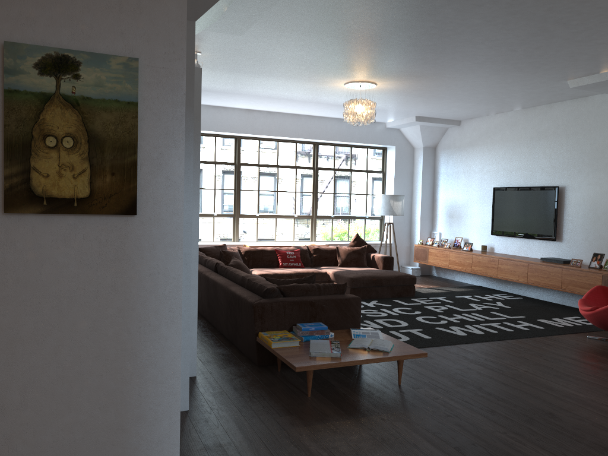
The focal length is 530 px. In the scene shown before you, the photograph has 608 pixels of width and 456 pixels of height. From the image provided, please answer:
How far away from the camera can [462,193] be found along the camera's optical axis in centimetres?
978

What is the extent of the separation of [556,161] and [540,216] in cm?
86

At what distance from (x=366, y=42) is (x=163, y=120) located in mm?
3596

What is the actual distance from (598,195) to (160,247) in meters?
6.92

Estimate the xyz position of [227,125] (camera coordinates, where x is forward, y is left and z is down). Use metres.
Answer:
(9.09, 1.32, -1.77)

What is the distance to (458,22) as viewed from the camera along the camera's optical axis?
14.9 ft

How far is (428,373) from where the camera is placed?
4401 millimetres

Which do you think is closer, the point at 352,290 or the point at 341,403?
the point at 341,403

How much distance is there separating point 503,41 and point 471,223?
4943 mm

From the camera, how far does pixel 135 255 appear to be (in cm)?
208

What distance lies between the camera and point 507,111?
28.6 ft

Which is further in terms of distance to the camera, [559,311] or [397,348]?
[559,311]

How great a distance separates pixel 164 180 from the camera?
2.11 m

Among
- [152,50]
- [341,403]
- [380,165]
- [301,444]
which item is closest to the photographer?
[152,50]

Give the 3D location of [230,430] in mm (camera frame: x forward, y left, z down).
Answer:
(3220, 452, 1236)

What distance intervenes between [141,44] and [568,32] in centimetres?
416

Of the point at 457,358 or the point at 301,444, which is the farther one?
the point at 457,358

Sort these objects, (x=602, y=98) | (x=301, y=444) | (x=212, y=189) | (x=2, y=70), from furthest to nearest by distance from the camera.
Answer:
1. (x=212, y=189)
2. (x=602, y=98)
3. (x=301, y=444)
4. (x=2, y=70)

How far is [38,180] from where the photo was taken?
1.90 metres

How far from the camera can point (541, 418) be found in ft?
11.6

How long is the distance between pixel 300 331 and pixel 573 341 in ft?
10.5

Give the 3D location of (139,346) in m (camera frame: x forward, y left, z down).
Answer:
(2.11, 0.66, 0.47)

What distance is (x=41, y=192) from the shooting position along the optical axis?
1905 millimetres
